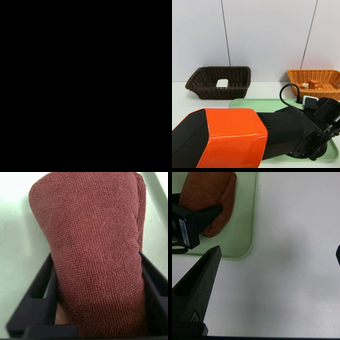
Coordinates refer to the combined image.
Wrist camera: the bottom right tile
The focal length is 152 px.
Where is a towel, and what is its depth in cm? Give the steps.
Position in the image: (208, 188)
Endpoints: (179, 200), (233, 206)
Apparent span = √((233 − 179)² + (206 − 200)²) = 54 px
True span ≈ 8.4 cm
Distance = focal length × true span / apparent span = 152 × 8.4 / 54 = 23.6 cm
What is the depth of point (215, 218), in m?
0.242
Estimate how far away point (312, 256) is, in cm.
25.1
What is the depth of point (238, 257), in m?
0.270
